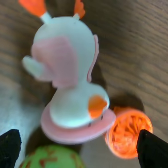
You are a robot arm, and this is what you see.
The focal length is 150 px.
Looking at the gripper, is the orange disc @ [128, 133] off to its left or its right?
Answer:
To reach the orange disc @ [128, 133], the hand has to go right.
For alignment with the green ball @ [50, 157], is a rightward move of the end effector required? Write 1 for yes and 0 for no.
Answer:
0
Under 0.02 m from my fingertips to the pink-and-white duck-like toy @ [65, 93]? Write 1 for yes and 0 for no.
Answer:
0
